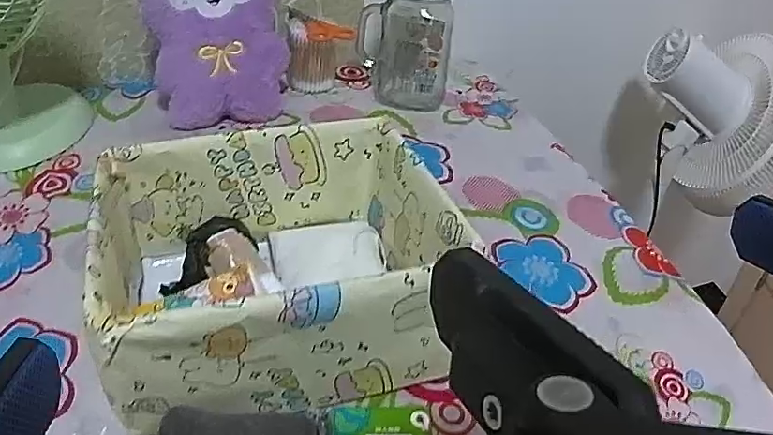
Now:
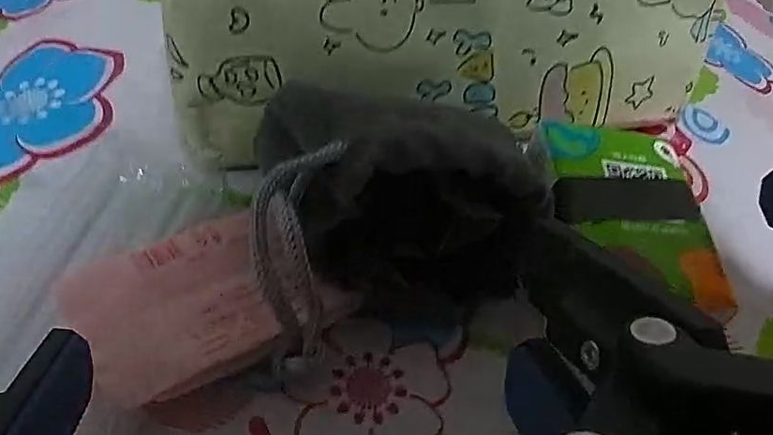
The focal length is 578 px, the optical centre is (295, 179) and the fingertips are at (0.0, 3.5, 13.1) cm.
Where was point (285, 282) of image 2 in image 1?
out of view
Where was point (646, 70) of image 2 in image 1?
[415, 359]
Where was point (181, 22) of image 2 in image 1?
[107, 384]
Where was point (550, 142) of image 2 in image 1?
[334, 425]
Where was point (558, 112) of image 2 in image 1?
[352, 392]
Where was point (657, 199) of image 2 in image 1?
out of view
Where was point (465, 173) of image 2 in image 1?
out of view
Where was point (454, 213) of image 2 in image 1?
out of view
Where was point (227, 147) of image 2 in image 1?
[145, 430]
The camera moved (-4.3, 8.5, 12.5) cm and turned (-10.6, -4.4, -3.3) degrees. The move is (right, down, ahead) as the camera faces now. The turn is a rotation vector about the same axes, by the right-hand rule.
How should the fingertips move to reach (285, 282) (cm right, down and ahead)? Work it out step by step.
In image 1: out of view, so can't triangulate
Depth ≈ 12.6 cm
Right of the camera = (x − centre x) × depth ÷ focal length = (285 − 295) × 12.6 ÷ 578 = -0.2 cm
Down from the camera = (y − centre y) × depth ÷ focal length = (282 − 179) × 12.6 ÷ 578 = 2.2 cm
Offset = (right, down, depth) − fingertips = (-0.2, 2.2, 12.6) − (0.0, 3.5, 13.1) = (-0.2, -1.3, -0.5) cm
Between the fingers? maybe
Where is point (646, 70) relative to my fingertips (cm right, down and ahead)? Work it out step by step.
In image 1: (415, 359)
Lens distortion: too large to triangulate
Depth ≈ 17.8 cm
Right of the camera ≈ 12.6 cm
Down from the camera ≈ -3.9 cm
Offset = (right, down, depth) − fingertips = (12.6, -3.9, 17.8) − (0.0, 3.5, 13.1) = (12.6, -7.4, 4.7) cm
Between the fingers? no
